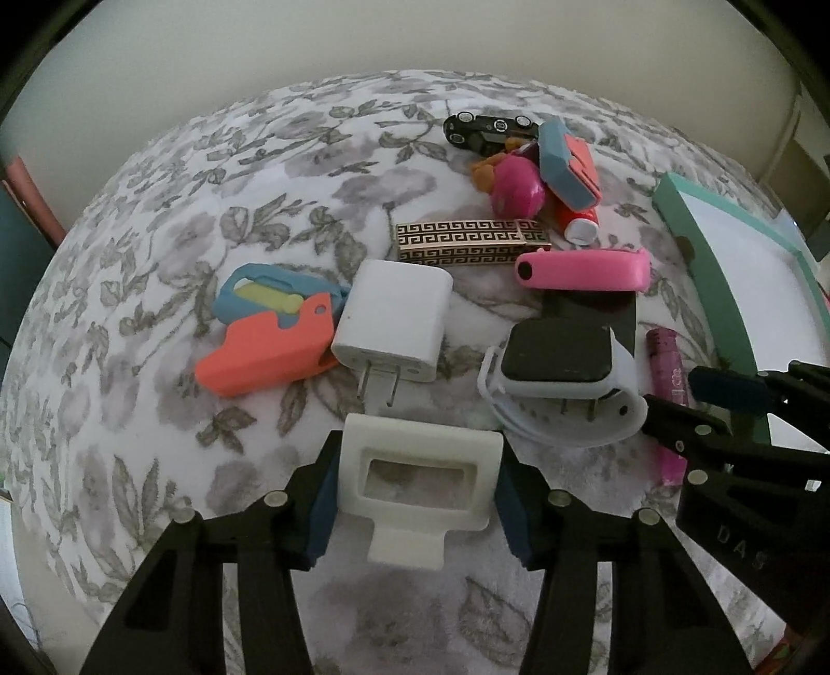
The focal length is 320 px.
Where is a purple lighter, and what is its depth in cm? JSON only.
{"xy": [661, 340], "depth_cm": 12.7}
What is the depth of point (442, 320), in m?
0.124
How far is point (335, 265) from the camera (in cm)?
16.6
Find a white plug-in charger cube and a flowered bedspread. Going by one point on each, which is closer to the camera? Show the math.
White plug-in charger cube: pixel (390, 329), depth ~ 11.9 cm
Flowered bedspread: pixel (304, 176), depth ~ 20.7 cm
Compare the depths: 11.9 < 20.7
Closer to the camera: white plug-in charger cube
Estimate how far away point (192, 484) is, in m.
0.118
